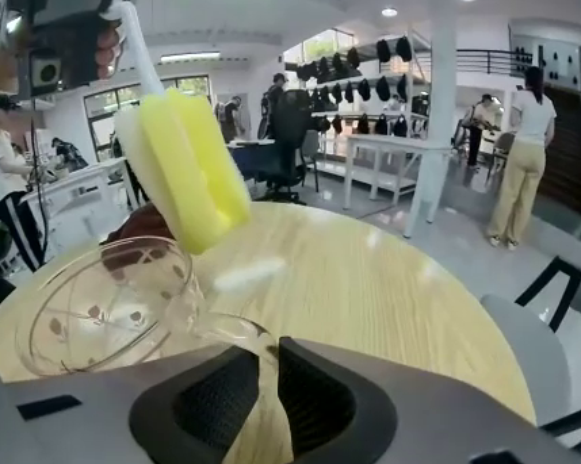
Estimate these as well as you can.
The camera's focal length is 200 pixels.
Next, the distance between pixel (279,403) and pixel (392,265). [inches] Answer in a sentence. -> Pixel (279,403) and pixel (392,265) sit about 7.4 in from each other.
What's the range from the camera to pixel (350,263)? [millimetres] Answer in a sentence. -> From where the picture was taken, pixel (350,263) is about 236 mm away.
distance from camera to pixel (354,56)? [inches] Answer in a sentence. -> The estimated depth of pixel (354,56) from the camera is 80.1 in.
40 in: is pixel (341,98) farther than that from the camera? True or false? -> true
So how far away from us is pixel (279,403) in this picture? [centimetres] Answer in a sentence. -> Pixel (279,403) lies at roughly 10.5 cm from the camera.
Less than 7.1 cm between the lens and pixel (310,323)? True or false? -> false
